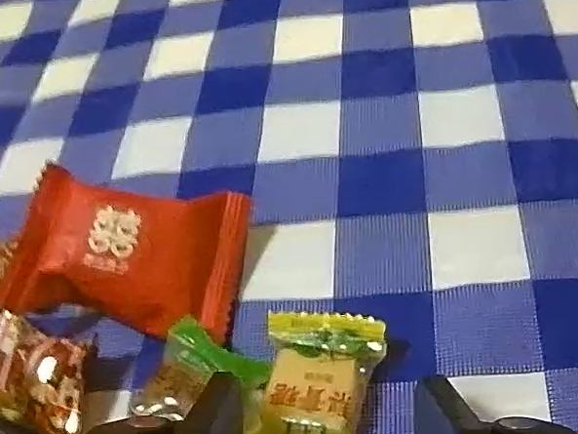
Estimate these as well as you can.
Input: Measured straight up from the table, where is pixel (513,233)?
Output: roughly 0.0 inches
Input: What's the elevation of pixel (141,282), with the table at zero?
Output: roughly 0.7 inches
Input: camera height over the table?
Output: roughly 6.5 inches
